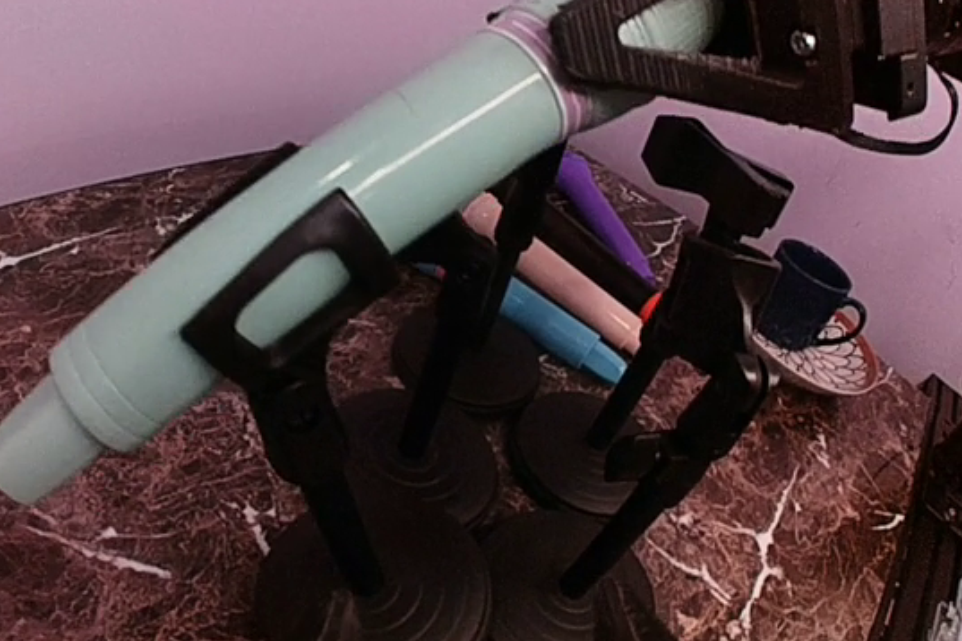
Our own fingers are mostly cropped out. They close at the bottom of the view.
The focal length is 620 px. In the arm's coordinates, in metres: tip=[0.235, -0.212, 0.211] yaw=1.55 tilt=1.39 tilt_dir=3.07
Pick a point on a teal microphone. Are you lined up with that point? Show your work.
Teal microphone: pixel (425, 147)
Going straight down, the gripper lands: below the image
Offset right in the image ≈ -0.023 m
Offset up in the image ≈ 0.079 m
Image right, in the arm's axes = (cos(yaw), sin(yaw)) = (cos(1.55), sin(1.55)) = (0.021, 1.000)
Image up, in the arm's axes = (-sin(yaw), cos(yaw)) = (-1.000, 0.021)
Move = offset right × image right + offset up × image up = -0.023 × (0.021, 1.000) + 0.079 × (-1.000, 0.021) = (-0.079, -0.021) m
Goal = tip + move = (0.235, -0.212) + (-0.079, -0.021) = (0.156, -0.233) m
Distance to move = √((-0.079)² + (-0.021)²) = 0.082 m
Lined up (within 0.02 m)? 0.082 ≥ 0.02, so no
